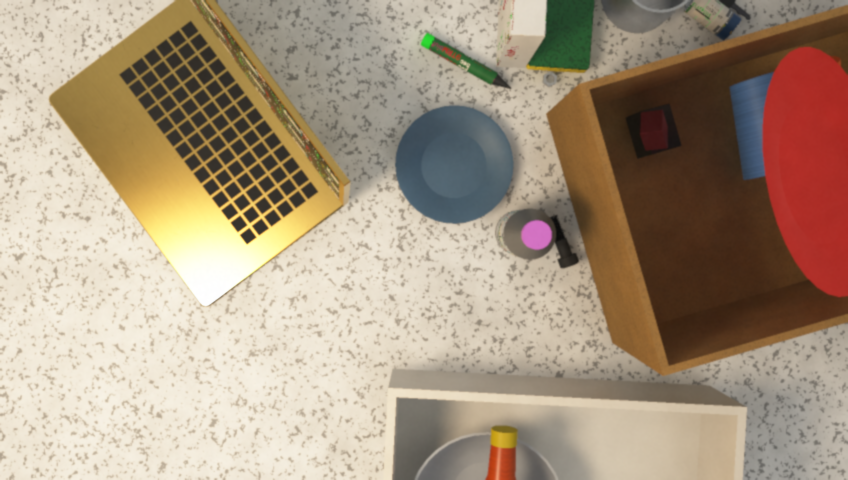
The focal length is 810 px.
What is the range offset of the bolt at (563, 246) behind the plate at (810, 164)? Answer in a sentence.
I'd say 0.195 metres.
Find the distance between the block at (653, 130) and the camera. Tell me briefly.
Estimated at 0.923 metres.
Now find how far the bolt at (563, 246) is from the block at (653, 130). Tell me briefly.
approx 0.177 metres
